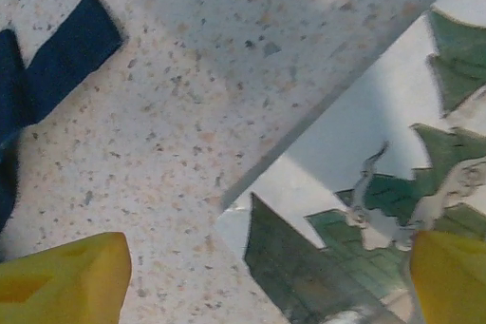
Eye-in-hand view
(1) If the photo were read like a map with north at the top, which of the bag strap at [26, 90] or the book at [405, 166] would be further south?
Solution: The book.
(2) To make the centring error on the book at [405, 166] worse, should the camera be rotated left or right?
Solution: Left.
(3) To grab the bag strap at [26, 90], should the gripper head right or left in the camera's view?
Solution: Left.
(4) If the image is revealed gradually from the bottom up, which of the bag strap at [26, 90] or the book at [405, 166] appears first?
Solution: The book.
